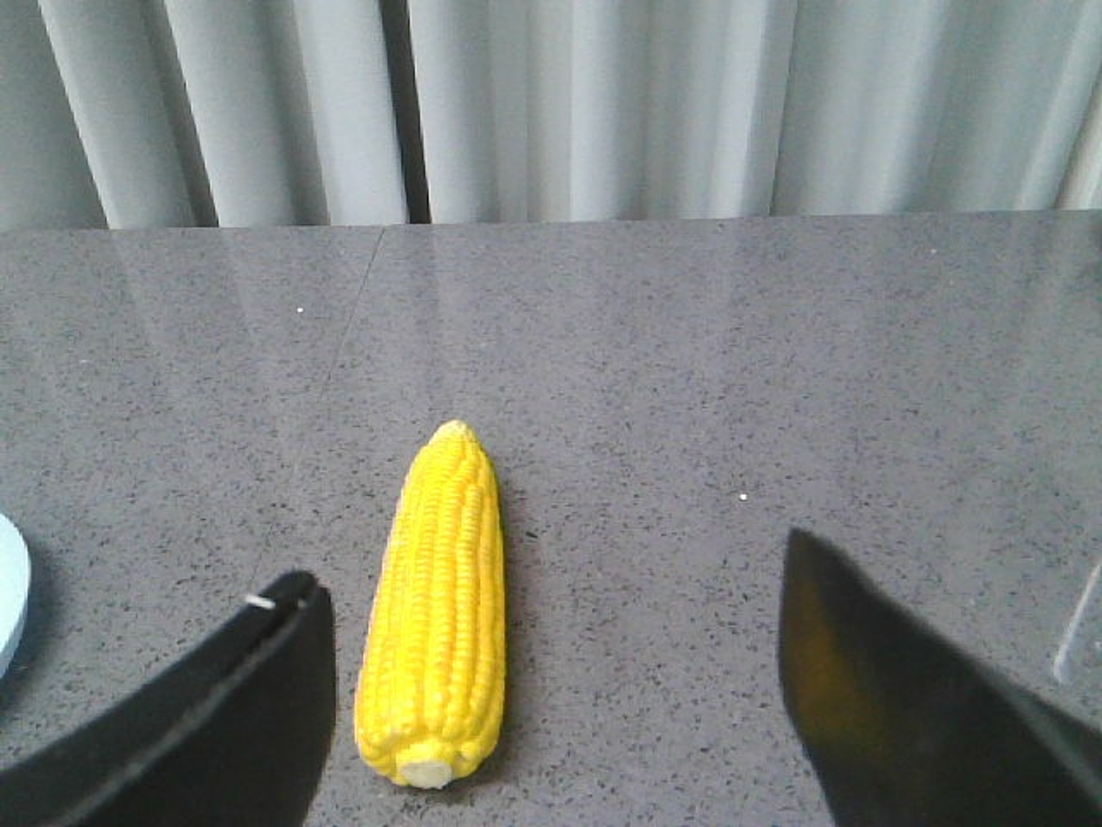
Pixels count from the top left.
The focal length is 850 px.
The real-world width of the corn is close to two inches.
The camera's distance to the corn comes out to twelve inches.
